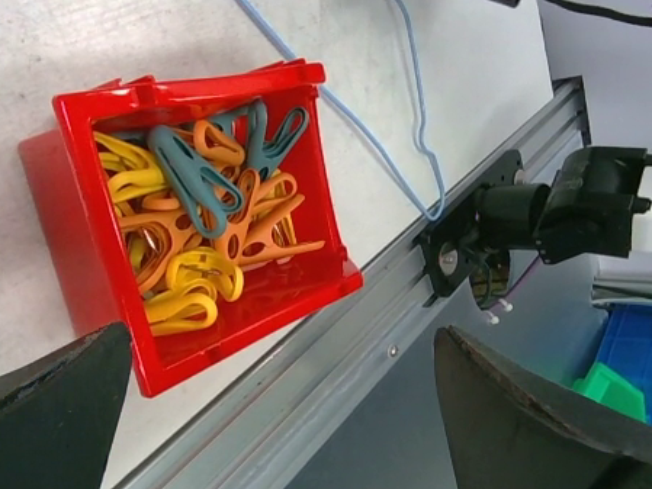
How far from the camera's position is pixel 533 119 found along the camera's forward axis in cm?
66.2

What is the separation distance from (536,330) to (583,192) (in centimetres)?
26.8

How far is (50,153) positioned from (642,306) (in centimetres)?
80.7

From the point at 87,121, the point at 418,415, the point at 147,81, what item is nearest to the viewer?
the point at 87,121

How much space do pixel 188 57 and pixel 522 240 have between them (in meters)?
0.335

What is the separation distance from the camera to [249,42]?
35.6 cm

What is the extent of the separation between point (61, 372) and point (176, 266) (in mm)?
152

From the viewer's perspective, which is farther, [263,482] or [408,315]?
[408,315]

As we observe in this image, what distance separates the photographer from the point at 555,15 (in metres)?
0.718

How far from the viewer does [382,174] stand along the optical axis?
1.498 ft

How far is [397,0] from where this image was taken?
462mm

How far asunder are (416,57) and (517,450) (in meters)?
0.428

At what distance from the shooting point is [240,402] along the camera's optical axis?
1.166 ft

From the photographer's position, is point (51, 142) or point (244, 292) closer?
point (51, 142)

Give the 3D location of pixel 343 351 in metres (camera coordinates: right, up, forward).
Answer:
(0.013, -0.081, 0.427)

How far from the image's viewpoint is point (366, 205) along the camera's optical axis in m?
0.443

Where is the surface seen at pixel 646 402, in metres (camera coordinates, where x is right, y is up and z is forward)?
(0.415, -0.205, 0.740)

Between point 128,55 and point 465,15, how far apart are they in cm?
35.8

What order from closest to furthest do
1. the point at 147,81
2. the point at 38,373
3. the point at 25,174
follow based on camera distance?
the point at 38,373, the point at 147,81, the point at 25,174

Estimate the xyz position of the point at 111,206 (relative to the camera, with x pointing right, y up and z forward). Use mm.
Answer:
(-80, 14, 211)

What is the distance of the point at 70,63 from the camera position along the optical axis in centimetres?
27.5

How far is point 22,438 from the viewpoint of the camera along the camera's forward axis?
0.089 m

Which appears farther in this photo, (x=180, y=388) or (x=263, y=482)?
(x=263, y=482)
